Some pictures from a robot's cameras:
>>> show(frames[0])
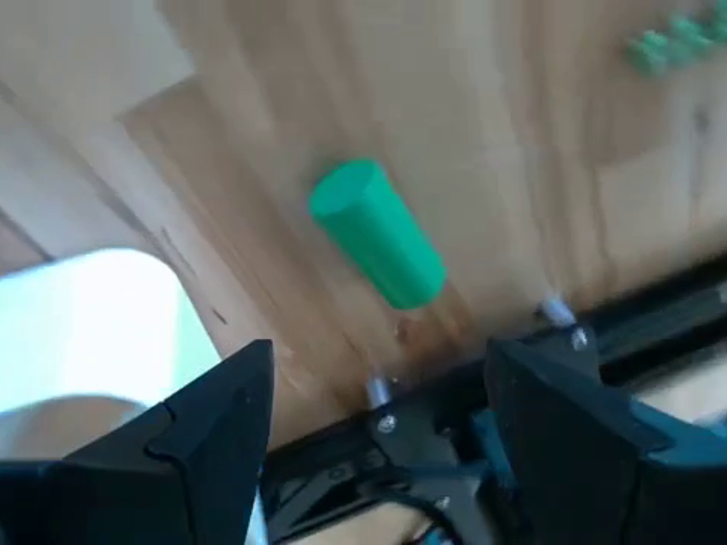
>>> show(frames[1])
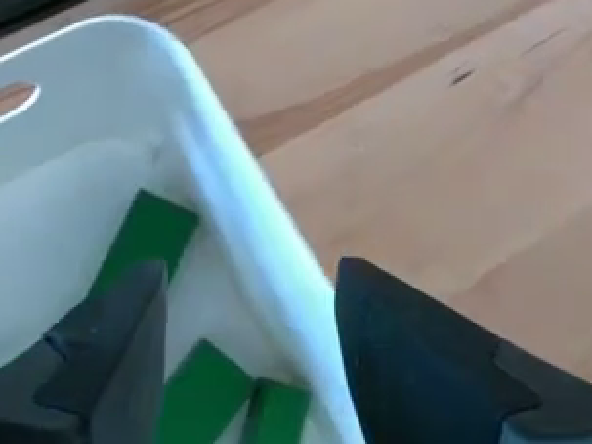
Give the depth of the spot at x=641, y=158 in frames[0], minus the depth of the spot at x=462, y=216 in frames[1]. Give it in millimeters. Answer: -55 mm
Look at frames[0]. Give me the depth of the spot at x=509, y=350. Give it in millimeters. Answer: ~99 mm
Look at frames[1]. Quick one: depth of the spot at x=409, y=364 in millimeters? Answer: ~82 mm
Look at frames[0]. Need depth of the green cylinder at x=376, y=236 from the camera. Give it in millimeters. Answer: ~188 mm
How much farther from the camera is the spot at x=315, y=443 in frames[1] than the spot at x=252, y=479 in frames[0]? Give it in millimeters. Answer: 155 mm
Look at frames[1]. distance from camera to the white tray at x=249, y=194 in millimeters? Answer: ~181 mm
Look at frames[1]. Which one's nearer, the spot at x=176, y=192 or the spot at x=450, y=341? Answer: the spot at x=450, y=341
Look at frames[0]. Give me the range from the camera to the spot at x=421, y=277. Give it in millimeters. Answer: ~205 mm
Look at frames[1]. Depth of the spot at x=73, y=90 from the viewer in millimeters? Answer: ~195 mm
